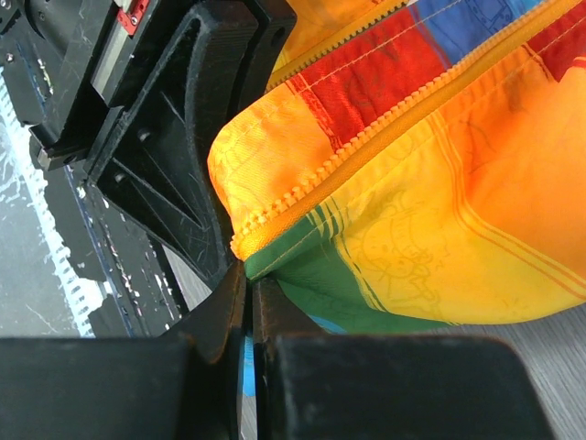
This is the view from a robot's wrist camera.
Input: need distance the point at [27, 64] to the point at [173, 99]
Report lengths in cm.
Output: 35.7 cm
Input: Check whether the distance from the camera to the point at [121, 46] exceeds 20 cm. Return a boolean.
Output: false
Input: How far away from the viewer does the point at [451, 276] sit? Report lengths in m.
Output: 0.148 m
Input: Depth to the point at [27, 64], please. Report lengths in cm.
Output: 38.3 cm
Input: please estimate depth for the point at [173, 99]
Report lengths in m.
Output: 0.137 m
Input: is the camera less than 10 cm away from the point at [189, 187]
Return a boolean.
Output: false
